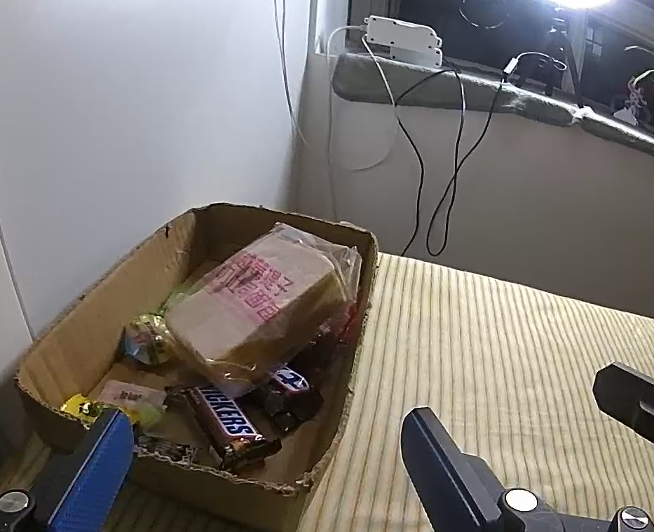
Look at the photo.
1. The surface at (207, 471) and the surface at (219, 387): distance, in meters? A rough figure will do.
about 0.07m
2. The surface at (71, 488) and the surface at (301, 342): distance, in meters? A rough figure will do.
about 0.19m
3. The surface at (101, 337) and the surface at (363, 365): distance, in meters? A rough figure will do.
about 0.19m
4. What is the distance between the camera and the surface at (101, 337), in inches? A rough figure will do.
about 10in
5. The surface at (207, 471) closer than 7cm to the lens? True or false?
false
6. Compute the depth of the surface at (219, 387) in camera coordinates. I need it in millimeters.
about 225mm
